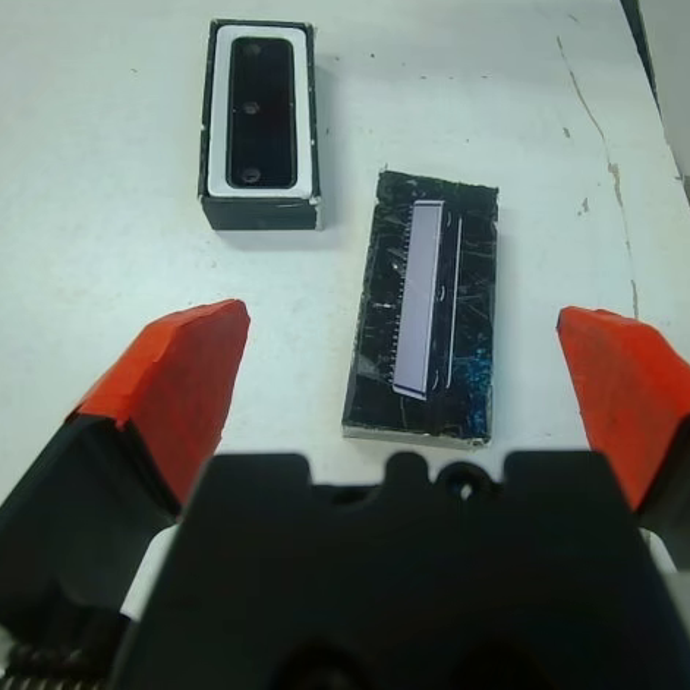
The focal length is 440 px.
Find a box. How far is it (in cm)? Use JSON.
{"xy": [216, 125], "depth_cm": 18.7}
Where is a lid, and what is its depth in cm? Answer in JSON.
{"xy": [421, 315], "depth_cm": 16.7}
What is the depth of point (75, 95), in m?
0.211
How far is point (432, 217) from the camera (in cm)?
18.2
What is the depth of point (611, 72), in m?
0.264
